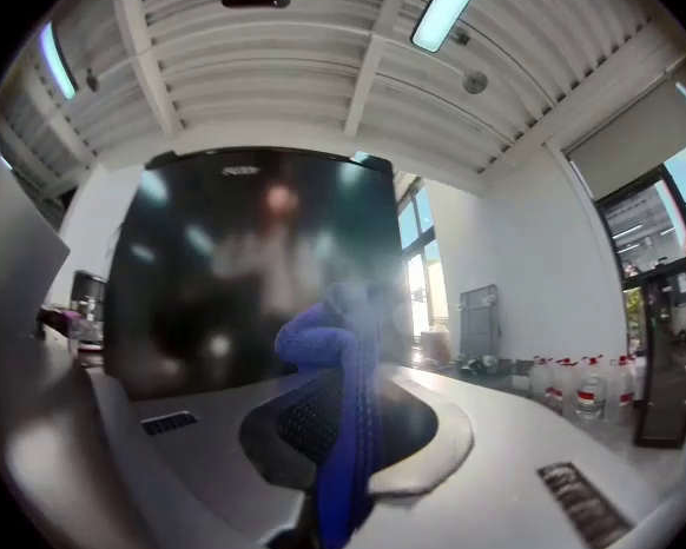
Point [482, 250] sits 2.05 meters from the camera.
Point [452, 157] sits 1.80 meters from the camera.
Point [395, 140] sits 1.69 meters from the camera.
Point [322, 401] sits 0.07 meters from the camera.
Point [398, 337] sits 0.18 meters from the camera.
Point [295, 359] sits 0.10 meters from the camera.
